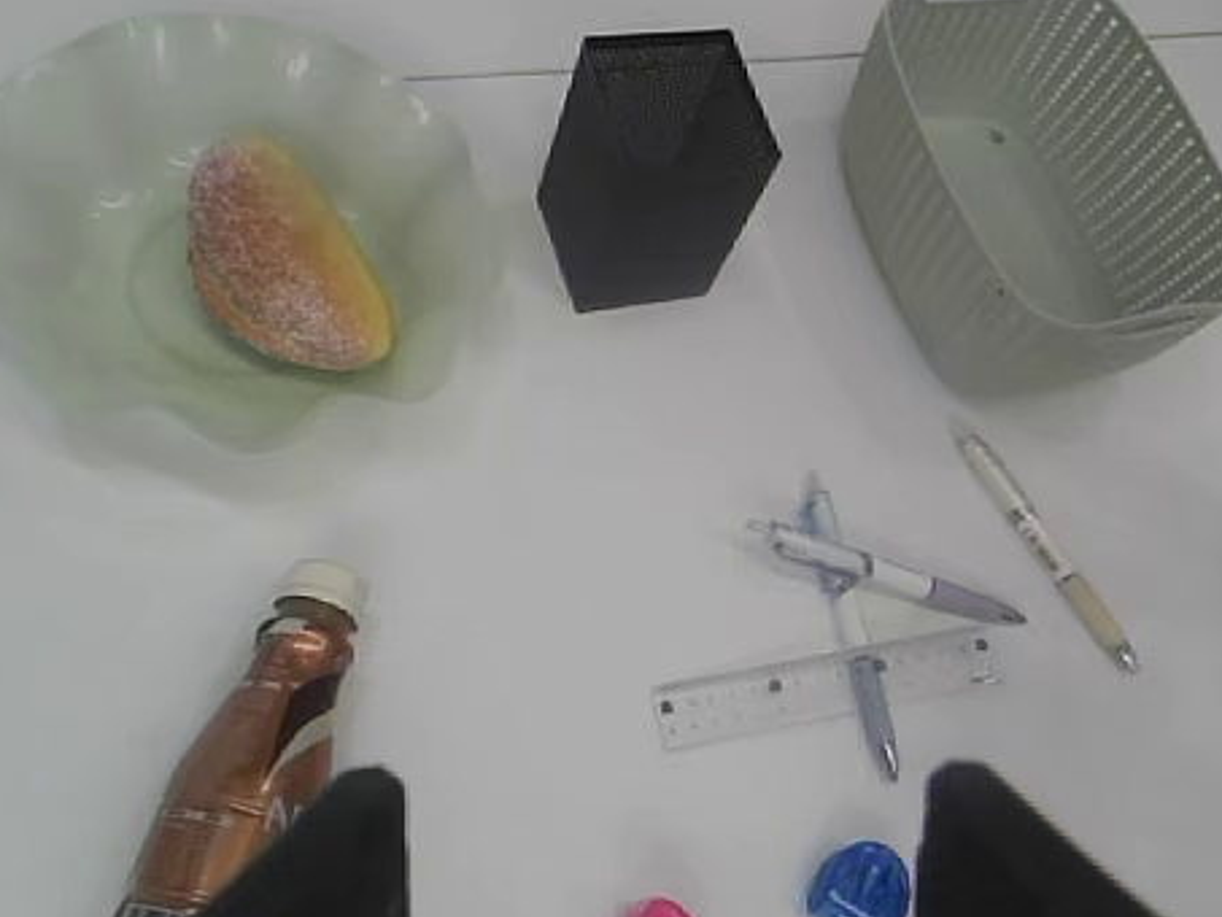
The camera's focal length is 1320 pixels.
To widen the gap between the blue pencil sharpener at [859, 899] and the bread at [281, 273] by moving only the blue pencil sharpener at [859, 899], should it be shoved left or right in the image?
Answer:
right
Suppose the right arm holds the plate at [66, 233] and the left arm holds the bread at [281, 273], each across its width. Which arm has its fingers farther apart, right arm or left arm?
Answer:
right arm
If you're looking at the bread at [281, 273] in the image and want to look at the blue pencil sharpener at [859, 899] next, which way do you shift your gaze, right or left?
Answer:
right
